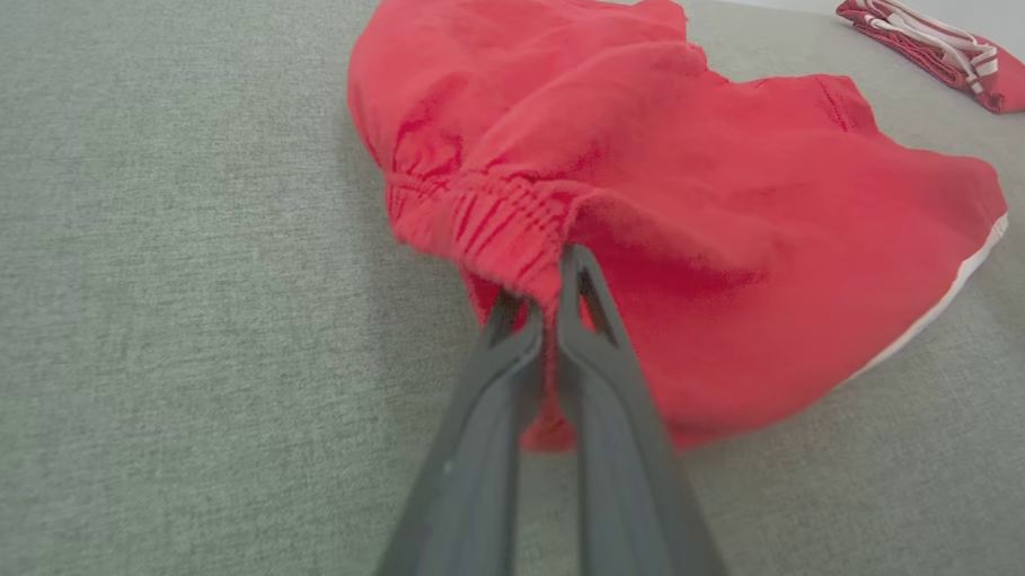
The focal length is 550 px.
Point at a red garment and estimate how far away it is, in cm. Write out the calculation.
Pixel: (789, 235)
Endpoints: (371, 22), (900, 344)
Size in pixels = √((900 - 371)² + (344 - 22)²) = 619 px
Physical size ≈ 26.0 cm
Distance = focal length × physical size / size in pixels = 550 × 26.0 / 619 = 23.1 cm
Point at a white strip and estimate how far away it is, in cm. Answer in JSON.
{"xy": [999, 227], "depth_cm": 28.9}
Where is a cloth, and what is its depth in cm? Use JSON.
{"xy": [970, 63], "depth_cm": 44.8}
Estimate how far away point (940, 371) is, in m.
0.21
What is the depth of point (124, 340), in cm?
14.9
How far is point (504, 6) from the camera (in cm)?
29.8
